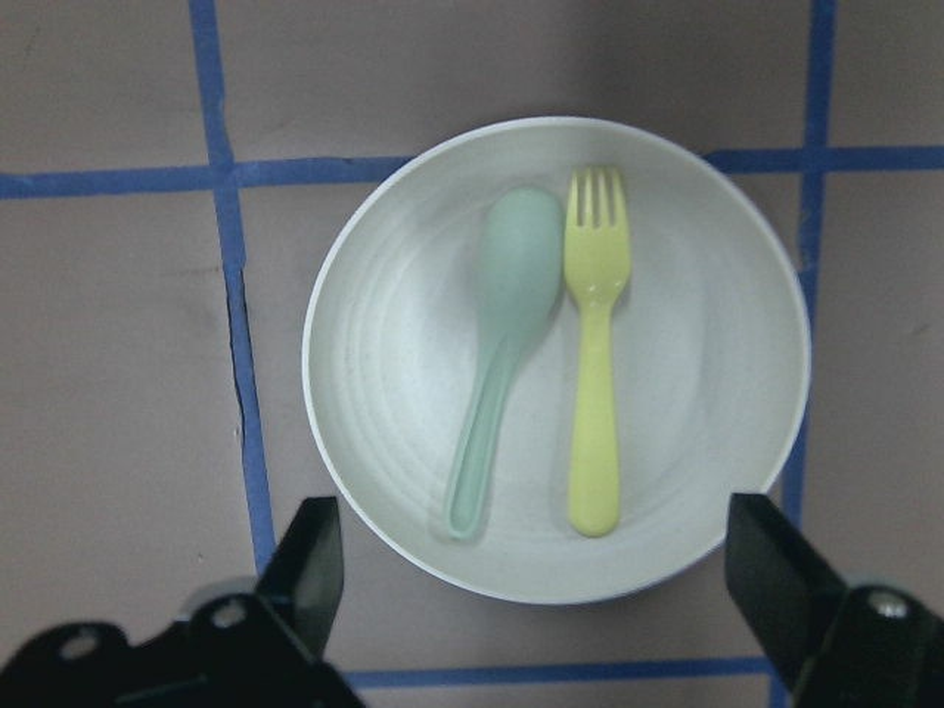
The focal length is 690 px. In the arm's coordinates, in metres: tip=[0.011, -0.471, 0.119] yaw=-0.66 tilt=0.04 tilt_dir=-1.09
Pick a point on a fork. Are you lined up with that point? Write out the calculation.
Fork: pixel (598, 264)
Spot straight below the gripper: (505, 368)
Gap right in the image: about 0.036 m
Gap up in the image: about 0.046 m
Image right, in the arm's axes = (cos(yaw), sin(yaw)) = (cos(-0.66), sin(-0.66)) = (0.790, -0.613)
Image up, in the arm's axes = (-sin(yaw), cos(yaw)) = (0.613, 0.790)
Move = gap right * image right + gap up * image up = 0.036 * (0.790, -0.613) + 0.046 * (0.613, 0.790) = (0.057, 0.014) m
New position = tip + move = (0.011, -0.471) + (0.057, 0.014) = (0.068, -0.457) m
Distance to move = sqrt(0.057^2 + 0.014^2) = 0.059 m
Lined up (within 0.02 m)? 0.059 >= 0.02, so no
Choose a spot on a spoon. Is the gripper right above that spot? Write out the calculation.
Spoon: pixel (522, 239)
Spot straight below the gripper: (505, 368)
Gap right in the image: about 0.008 m
Gap up in the image: about 0.055 m
Image right, in the arm's axes = (cos(yaw), sin(yaw)) = (cos(-0.66), sin(-0.66)) = (0.790, -0.613)
Image up, in the arm's axes = (-sin(yaw), cos(yaw)) = (0.613, 0.790)
Move = gap right * image right + gap up * image up = 0.008 * (0.790, -0.613) + 0.055 * (0.613, 0.790) = (0.040, 0.039) m
New position = tip + move = (0.011, -0.471) + (0.040, 0.039) = (0.051, -0.432) m
Distance to move = sqrt(0.040^2 + 0.039^2) = 0.056 m
Lined up (within 0.02 m)? 0.056 >= 0.02, so no
